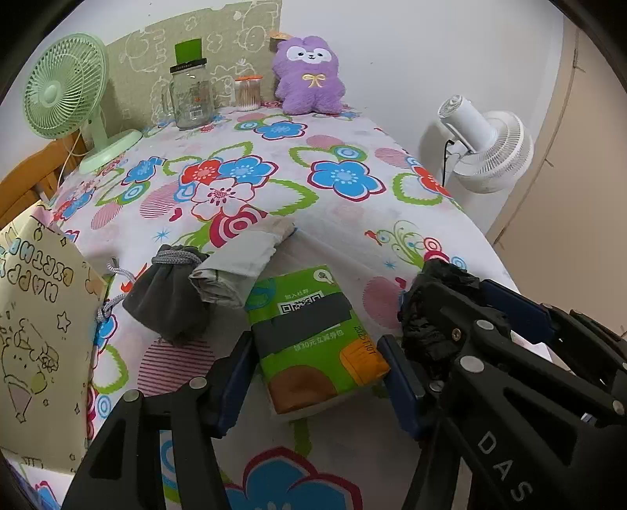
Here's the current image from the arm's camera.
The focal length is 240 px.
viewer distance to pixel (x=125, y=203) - 8.4 inches
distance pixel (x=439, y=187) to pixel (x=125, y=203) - 15.1 inches
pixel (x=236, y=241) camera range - 5.0 inches
